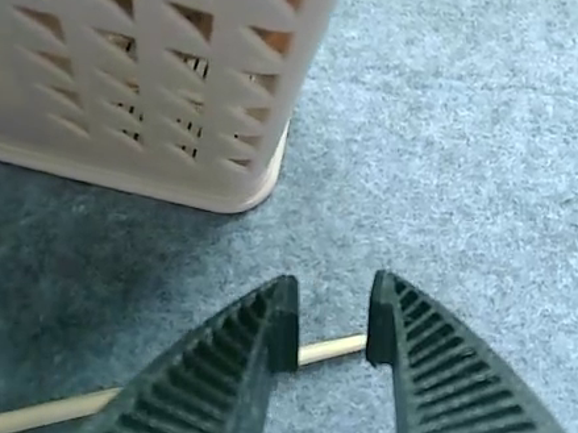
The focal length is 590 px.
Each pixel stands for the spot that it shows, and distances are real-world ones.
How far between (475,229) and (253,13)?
146mm

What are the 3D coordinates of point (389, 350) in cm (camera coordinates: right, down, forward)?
(2.0, 2.6, 11.8)

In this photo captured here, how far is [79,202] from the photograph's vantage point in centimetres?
20.4

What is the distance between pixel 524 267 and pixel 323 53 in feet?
0.390

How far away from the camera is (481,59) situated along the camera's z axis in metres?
0.257

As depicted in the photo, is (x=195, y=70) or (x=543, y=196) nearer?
(x=195, y=70)

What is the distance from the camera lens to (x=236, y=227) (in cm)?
21.0

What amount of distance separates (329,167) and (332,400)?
83 millimetres

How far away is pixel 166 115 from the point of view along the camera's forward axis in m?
0.155

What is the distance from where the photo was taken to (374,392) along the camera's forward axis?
197mm

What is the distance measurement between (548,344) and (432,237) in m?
0.057

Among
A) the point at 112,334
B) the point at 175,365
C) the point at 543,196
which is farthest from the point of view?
the point at 543,196

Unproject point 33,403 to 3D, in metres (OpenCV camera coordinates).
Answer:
(-0.072, 0.053, 0.180)

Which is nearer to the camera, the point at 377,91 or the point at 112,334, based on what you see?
the point at 112,334

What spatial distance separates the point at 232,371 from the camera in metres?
0.104

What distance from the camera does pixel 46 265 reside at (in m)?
0.195

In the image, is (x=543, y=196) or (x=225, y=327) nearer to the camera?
(x=225, y=327)

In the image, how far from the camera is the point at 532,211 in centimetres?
23.3

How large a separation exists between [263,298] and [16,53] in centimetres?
8.0

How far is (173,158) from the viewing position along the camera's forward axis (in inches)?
7.04

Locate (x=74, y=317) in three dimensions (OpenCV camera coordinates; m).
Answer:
(-0.065, 0.030, 0.190)

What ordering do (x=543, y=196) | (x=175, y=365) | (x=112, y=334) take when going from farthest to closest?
(x=543, y=196) > (x=112, y=334) > (x=175, y=365)

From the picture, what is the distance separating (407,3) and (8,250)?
188 mm
